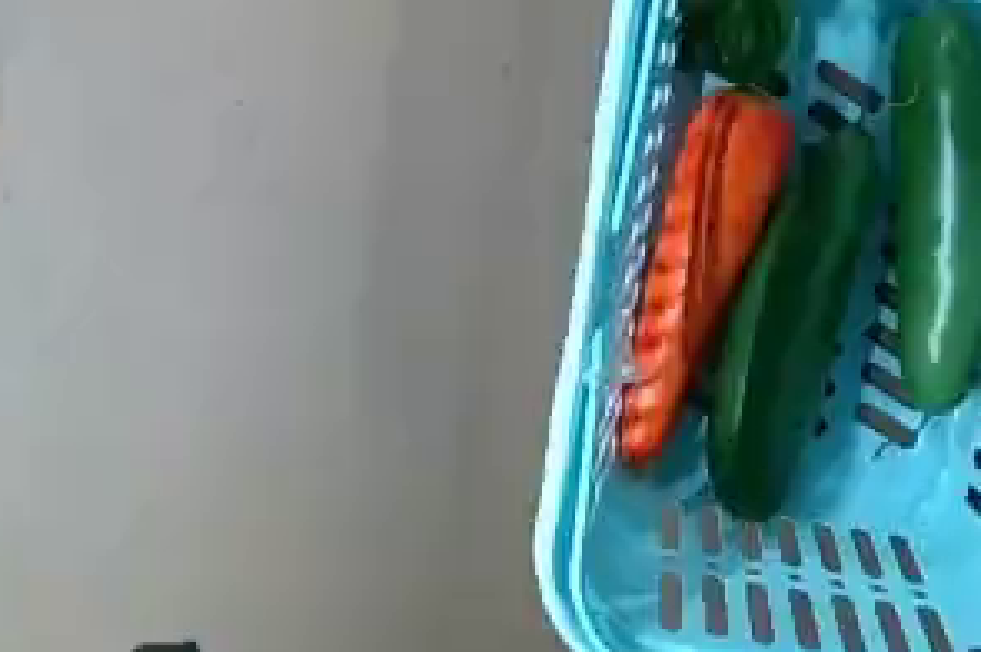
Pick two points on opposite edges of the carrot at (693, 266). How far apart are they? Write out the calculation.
Physical size ≈ 16.5 cm
Edges: (625, 455), (756, 95)
Size in the image = √((756 − 625)² + (455 − 95)²) = 383 px
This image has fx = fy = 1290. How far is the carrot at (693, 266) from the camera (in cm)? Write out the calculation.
Depth = focal length × physical size / size in the image = 1290 × 16.5 / 383 = 55.6 cm
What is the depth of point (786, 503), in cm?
56.8
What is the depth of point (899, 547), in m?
0.55
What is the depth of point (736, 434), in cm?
53.0
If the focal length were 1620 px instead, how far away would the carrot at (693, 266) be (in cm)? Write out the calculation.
Depth = focal length × physical size / size in the image = 1620 × 16.5 / 383 = 69.8 cm
